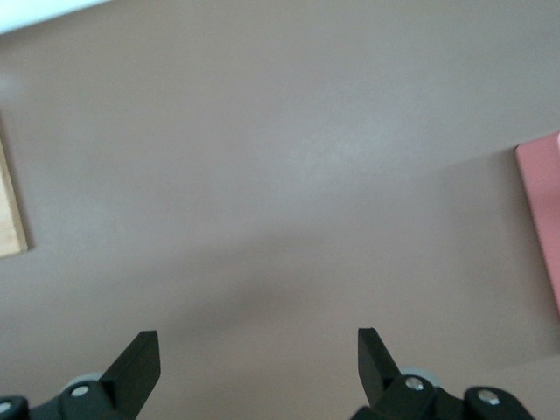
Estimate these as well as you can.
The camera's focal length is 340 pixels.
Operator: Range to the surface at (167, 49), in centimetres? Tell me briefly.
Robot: Along the camera's viewing axis, the surface at (167, 49) is 53.1 cm out.
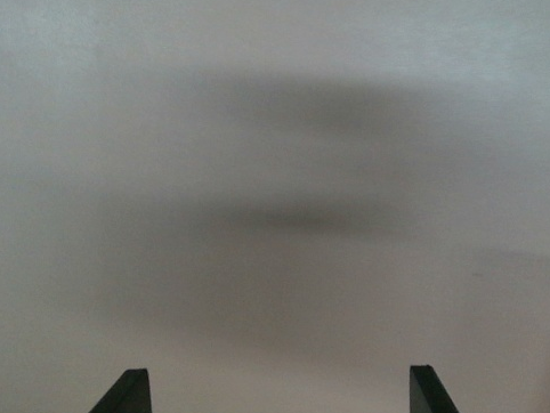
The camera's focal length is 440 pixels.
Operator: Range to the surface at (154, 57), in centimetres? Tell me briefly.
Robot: Along the camera's viewing axis, the surface at (154, 57) is 38.7 cm out.
